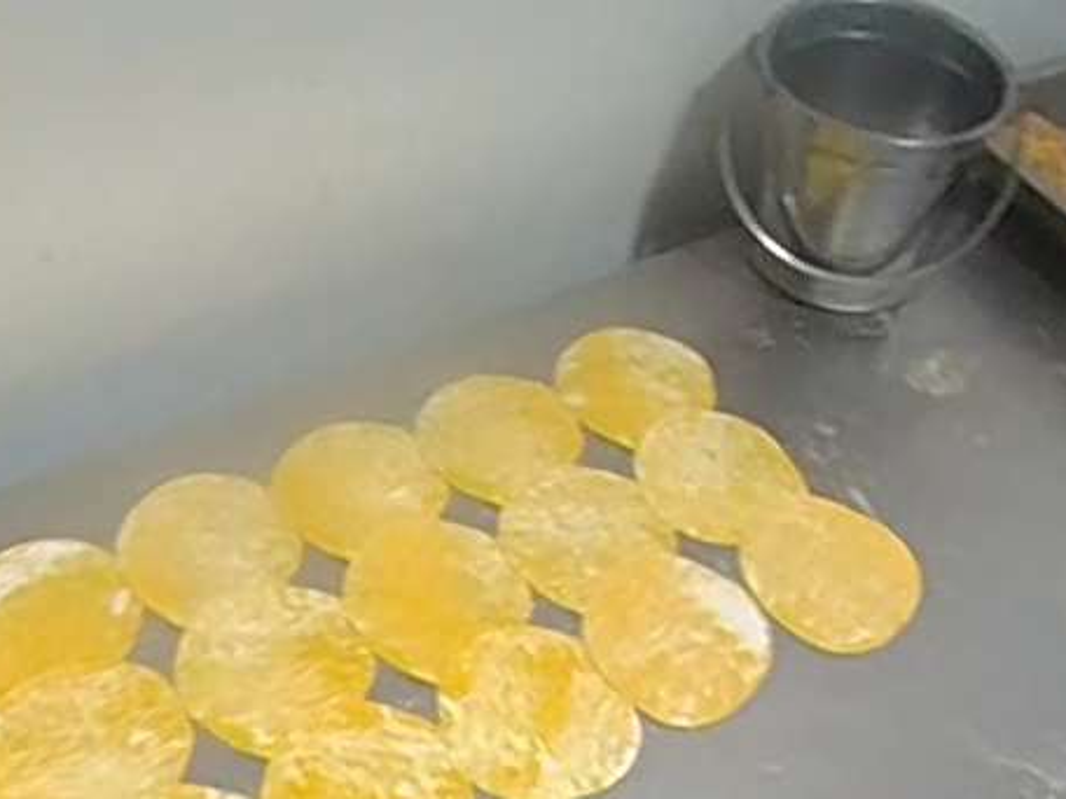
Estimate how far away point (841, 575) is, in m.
0.678
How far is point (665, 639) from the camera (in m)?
0.644
